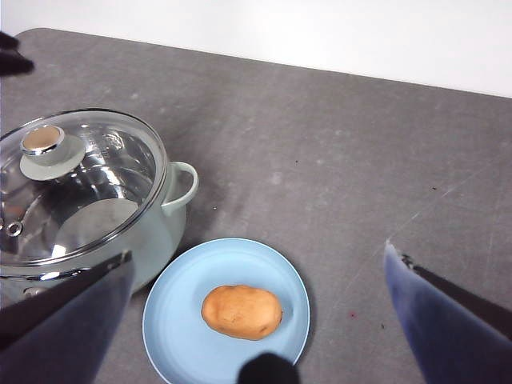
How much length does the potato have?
close to 9.3 cm
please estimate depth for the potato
The camera is 40.4 cm from the potato.
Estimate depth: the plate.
Maybe 45.0 cm.
